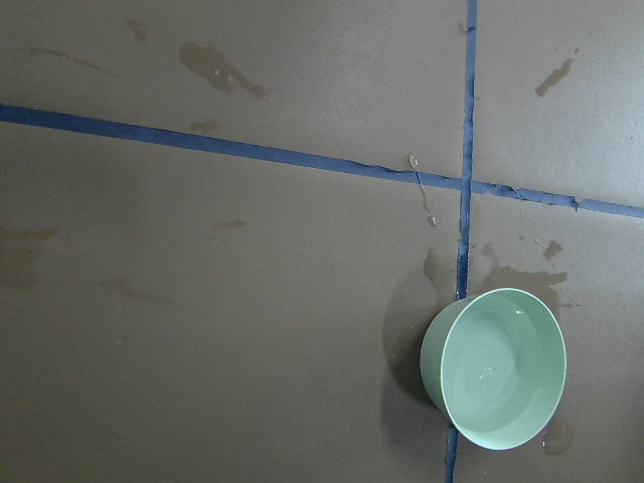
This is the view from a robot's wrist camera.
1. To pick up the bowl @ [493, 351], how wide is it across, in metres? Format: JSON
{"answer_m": 0.118}
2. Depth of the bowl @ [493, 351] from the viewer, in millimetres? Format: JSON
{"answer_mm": 388}
